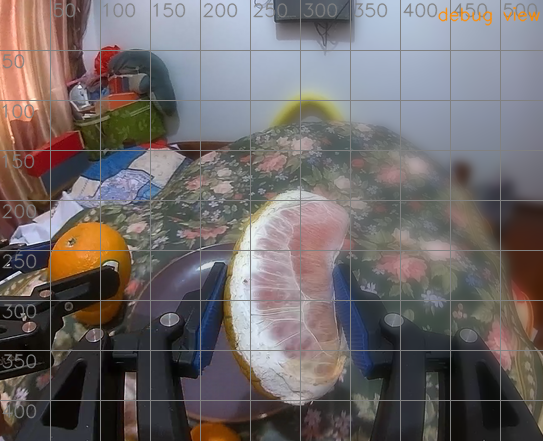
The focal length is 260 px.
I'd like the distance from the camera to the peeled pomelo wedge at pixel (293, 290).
10.0 cm.

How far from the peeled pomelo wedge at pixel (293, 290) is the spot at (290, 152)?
48.7 cm.

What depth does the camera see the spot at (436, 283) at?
23.9 cm.

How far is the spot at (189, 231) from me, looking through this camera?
35.5 cm.

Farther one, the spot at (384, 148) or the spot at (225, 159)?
The spot at (225, 159).

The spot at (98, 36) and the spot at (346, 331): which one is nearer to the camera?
The spot at (346, 331).

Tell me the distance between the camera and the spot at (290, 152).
55.4 cm.

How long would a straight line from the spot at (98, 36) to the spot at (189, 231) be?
213.8 cm.

